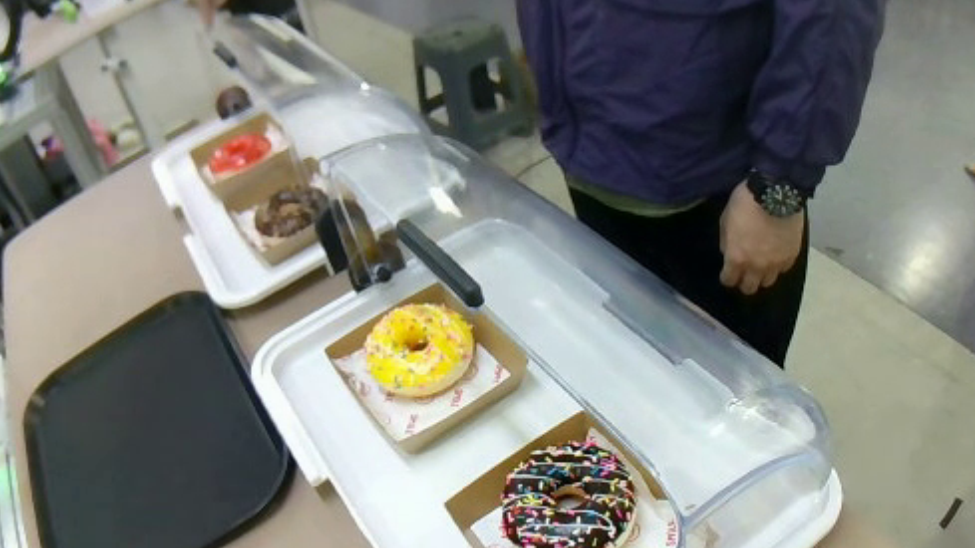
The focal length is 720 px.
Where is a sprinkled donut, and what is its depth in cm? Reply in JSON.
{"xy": [569, 507], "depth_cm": 48.4}
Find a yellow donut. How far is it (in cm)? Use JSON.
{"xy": [419, 347], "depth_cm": 62.8}
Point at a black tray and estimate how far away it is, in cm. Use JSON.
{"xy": [156, 453], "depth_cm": 60.5}
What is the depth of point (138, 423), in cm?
63.3
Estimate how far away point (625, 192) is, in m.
0.78
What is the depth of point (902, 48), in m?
2.79
